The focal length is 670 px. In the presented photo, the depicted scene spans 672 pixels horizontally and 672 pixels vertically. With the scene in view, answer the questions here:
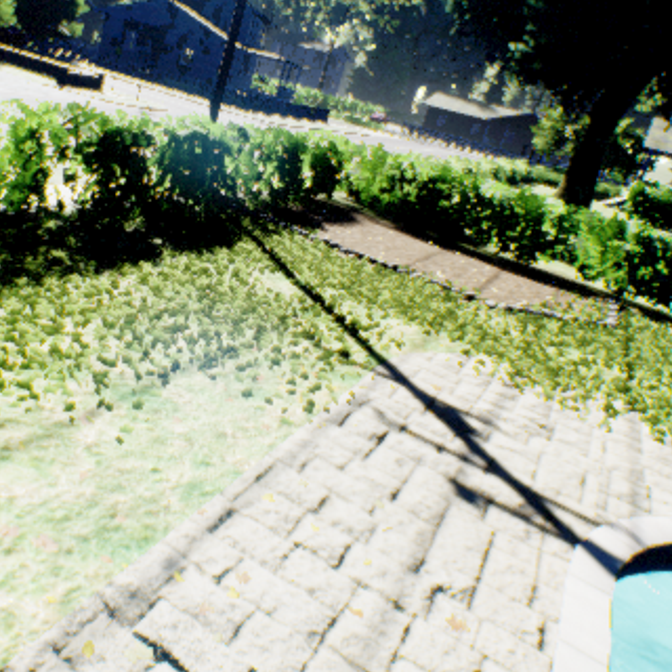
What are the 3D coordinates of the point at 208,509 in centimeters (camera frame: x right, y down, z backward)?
(-95, 122, -496)

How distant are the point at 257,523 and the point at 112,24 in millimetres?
56298

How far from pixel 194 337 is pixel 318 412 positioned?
166 cm

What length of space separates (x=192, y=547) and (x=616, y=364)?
30.2 feet

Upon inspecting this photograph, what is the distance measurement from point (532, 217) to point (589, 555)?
12.8m

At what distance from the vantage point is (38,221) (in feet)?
29.6

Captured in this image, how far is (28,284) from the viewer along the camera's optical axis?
732 cm

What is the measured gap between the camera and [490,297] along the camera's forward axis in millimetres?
13949

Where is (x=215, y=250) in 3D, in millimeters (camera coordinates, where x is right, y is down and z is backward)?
(-2059, -1448, -11022)

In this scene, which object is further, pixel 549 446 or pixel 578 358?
pixel 578 358

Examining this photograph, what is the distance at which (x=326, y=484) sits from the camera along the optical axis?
581 cm

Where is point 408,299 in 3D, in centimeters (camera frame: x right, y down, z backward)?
(113, -69, -1175)

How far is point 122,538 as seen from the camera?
4380mm

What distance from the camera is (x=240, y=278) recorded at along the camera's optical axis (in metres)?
9.94

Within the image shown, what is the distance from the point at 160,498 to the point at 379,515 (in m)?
1.77

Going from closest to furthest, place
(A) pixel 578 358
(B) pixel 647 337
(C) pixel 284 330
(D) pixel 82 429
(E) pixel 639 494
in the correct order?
1. (D) pixel 82 429
2. (E) pixel 639 494
3. (C) pixel 284 330
4. (A) pixel 578 358
5. (B) pixel 647 337

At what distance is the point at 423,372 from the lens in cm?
889

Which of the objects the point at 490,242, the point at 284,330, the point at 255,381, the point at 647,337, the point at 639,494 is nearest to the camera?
the point at 255,381

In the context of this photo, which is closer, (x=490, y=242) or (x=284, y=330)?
(x=284, y=330)

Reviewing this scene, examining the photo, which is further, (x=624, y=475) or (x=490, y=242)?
(x=490, y=242)

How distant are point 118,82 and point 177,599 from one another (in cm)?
4302

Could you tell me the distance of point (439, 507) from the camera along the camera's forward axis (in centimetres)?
610

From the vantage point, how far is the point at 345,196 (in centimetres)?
2119
